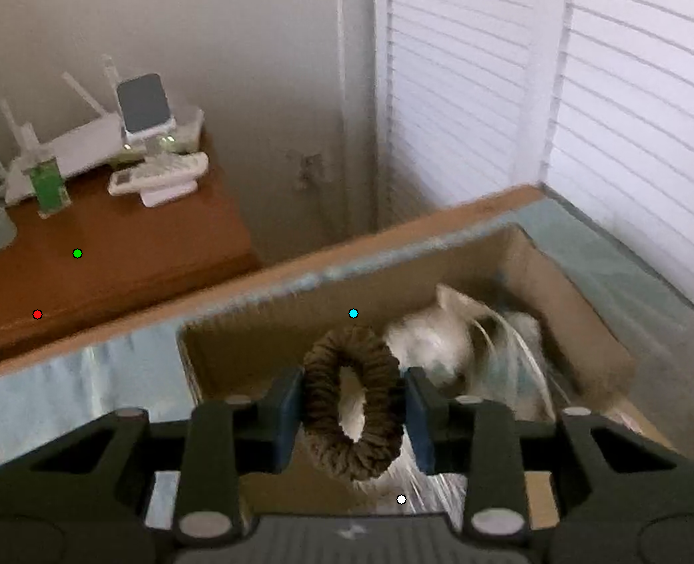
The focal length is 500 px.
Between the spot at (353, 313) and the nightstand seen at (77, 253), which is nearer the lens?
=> The spot at (353, 313)
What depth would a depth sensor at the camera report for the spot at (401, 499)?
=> 20.0 centimetres
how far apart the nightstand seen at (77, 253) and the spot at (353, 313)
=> 39.0 centimetres
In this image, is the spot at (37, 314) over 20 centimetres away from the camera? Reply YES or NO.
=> YES
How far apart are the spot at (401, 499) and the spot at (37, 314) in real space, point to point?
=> 43.5 centimetres
